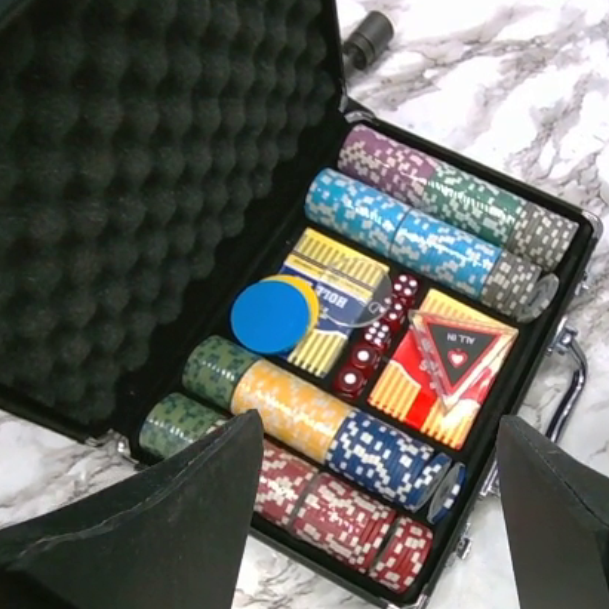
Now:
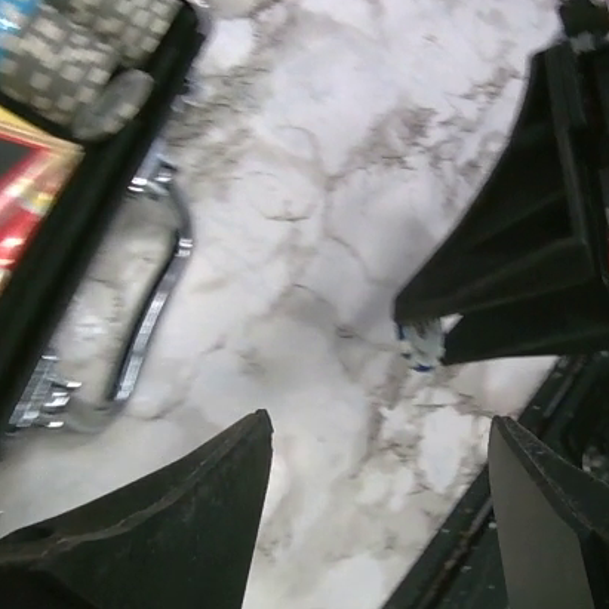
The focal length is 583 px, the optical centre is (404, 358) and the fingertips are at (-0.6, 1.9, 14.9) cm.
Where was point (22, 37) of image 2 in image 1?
[493, 275]
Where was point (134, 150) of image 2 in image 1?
[548, 328]
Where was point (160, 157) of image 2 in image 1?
[565, 326]
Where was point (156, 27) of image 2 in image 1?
[564, 246]
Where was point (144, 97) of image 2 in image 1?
[554, 293]
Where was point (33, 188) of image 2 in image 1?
[495, 357]
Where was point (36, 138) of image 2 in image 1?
[497, 328]
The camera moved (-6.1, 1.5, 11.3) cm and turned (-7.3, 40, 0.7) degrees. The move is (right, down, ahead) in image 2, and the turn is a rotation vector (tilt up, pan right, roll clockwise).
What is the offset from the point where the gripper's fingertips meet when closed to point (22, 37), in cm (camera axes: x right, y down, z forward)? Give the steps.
Same point in image 1: (493, 275)
Lens distortion: small
Corrected for the turn = (493, 275) rotated by (7.3, -40, -0.7) degrees = (43, 176)
Shift in y = 176 − 37 = 139 px
Pixels from centre = 176 − 358 = -182 px
Depth = (focal length × move down − pixels from centre × move ahead) / shift = (583 × 1.5 − (-182) × 11.3) / 139 = (874.5 − (-2056.6)) / 139 = 2931.1 / 139 = 21.1 cm
Right of the camera ≈ -14.0 cm
Down from the camera ≈ -11.8 cm
From the fingertips = (right, down, depth) − fingertips = (-14.0, -11.8, 21.1) − (-0.6, 1.9, 14.9) = (-13.4, -13.7, 6.2) cm
If I closed now, would that point be between the fingertips? no
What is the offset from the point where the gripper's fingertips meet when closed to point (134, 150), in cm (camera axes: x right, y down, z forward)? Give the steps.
Same point in image 1: (548, 328)
Lens distortion: small
Corrected for the turn = (548, 328) rotated by (7.3, -40, -0.7) degrees = (115, 245)
Shift in y = 245 − 150 = 95 px
Pixels from centre = 245 − 358 = -113 px
Depth = (focal length × move down − pixels from centre × move ahead) / shift = (583 × 1.5 − (-113) × 11.3) / 95 = (874.5 − (-1276.9)) / 95 = 2151.4 / 95 = 22.6 cm
Right of the camera ≈ -10.6 cm
Down from the camera ≈ -8.2 cm
From the fingertips = (right, down, depth) − fingertips = (-10.6, -8.2, 22.6) − (-0.6, 1.9, 14.9) = (-10.0, -10.1, 7.7) cm
If I closed now, would that point be between the fingertips? no
